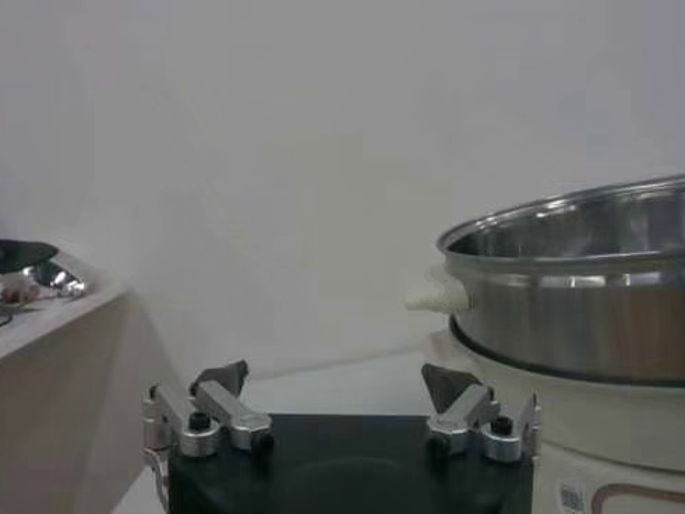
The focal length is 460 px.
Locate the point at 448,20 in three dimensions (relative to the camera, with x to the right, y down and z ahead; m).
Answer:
(0.151, -0.339, 0.664)

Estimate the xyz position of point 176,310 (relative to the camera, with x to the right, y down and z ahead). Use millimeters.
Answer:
(-279, 90, 754)

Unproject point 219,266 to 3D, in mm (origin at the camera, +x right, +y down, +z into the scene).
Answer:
(-200, 15, 738)

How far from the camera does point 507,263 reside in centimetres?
28.2

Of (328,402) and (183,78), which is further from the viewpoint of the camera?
(183,78)

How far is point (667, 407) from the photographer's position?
247 mm

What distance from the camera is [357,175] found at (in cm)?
70.5

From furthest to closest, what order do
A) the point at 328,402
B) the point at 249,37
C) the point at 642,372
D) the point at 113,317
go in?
1. the point at 113,317
2. the point at 249,37
3. the point at 328,402
4. the point at 642,372

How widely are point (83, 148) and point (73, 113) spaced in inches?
2.23

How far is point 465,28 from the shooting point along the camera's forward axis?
66.4 cm

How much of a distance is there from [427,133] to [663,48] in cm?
32.9

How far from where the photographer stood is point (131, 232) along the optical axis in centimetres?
73.7

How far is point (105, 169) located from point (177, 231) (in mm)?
155

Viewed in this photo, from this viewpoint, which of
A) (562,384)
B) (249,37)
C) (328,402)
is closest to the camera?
(562,384)

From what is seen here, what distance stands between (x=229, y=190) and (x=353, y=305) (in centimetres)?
26.8

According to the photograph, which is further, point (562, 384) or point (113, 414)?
point (113, 414)

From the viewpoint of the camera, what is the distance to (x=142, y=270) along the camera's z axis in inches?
29.38

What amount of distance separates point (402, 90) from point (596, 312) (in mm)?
514

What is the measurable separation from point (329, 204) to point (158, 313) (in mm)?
342

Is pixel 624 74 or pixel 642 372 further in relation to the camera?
pixel 624 74

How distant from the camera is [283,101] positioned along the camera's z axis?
69.4 centimetres

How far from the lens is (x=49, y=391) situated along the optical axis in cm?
79.3

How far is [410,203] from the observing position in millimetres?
706
